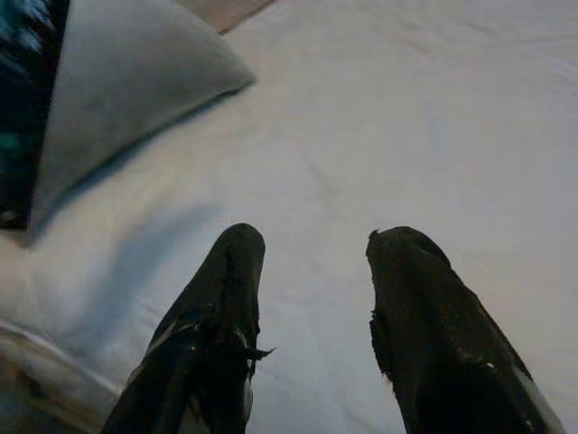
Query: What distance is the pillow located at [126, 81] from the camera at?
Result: About 17.1 inches
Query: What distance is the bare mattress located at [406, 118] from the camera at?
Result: About 17.7 inches
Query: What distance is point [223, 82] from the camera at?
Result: About 21.0 inches
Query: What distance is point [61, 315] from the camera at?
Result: About 14.1 inches
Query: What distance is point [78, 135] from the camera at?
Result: About 15.8 inches
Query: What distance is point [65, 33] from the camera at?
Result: About 16.3 inches
